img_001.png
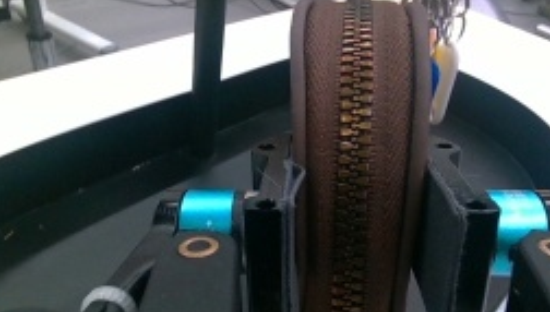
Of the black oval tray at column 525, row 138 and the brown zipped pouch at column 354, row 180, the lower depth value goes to the brown zipped pouch.
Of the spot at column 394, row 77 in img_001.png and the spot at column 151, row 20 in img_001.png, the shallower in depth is the spot at column 394, row 77 in img_001.png.
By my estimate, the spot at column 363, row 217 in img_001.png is 3.6 inches from the camera.
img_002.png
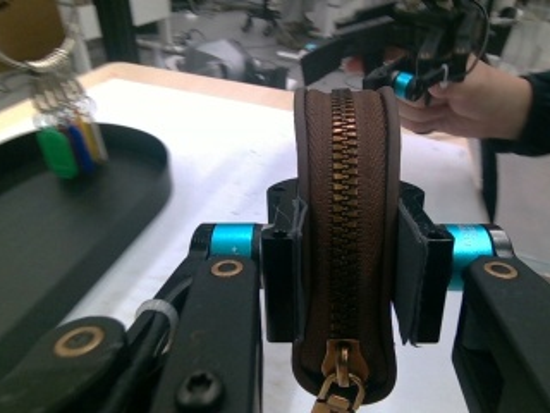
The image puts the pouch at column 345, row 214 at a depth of 3.6 inches.
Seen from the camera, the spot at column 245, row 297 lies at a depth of 2.6 inches.
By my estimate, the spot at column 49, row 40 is 90.7 inches from the camera.
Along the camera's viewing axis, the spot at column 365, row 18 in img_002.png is 11.3 inches out.
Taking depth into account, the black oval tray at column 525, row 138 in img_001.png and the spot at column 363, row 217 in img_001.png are 7.6 inches apart.
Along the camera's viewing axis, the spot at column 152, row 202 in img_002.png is 12.2 inches out.
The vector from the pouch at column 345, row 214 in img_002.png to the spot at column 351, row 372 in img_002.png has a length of 1.6 inches.
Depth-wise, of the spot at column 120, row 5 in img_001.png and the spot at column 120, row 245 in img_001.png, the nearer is the spot at column 120, row 245 in img_001.png.
